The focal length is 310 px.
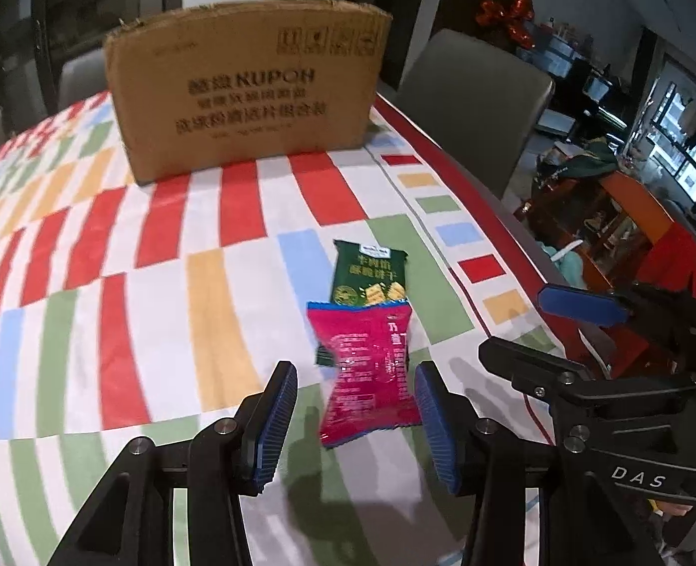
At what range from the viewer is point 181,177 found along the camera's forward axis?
244 millimetres

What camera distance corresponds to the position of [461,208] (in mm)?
265

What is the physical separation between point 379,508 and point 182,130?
0.297 meters

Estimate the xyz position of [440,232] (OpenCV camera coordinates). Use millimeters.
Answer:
(76, -42, 242)

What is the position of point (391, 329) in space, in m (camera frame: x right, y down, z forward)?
(0.021, 0.023, 0.150)

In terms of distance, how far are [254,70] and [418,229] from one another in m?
0.185

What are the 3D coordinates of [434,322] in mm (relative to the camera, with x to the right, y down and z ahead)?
(56, 25, 192)

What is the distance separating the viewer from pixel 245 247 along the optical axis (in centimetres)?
20.6

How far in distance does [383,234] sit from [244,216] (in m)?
0.108

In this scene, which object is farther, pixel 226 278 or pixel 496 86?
pixel 496 86

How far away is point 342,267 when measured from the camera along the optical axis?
0.192 meters

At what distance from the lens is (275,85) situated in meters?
0.207

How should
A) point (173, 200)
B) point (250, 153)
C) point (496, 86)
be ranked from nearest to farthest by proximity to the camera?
point (173, 200), point (250, 153), point (496, 86)

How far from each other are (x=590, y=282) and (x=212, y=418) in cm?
59.9

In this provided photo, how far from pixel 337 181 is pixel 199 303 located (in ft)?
0.513

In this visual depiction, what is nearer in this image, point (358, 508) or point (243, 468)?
point (243, 468)

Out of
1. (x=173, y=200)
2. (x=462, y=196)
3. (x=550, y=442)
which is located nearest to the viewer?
(x=550, y=442)

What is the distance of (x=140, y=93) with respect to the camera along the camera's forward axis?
16.1cm

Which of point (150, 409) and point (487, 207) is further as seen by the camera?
point (487, 207)

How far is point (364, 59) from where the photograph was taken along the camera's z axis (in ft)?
0.683

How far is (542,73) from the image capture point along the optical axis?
1.444 feet

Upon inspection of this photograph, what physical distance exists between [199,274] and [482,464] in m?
0.190

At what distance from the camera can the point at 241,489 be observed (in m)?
0.064
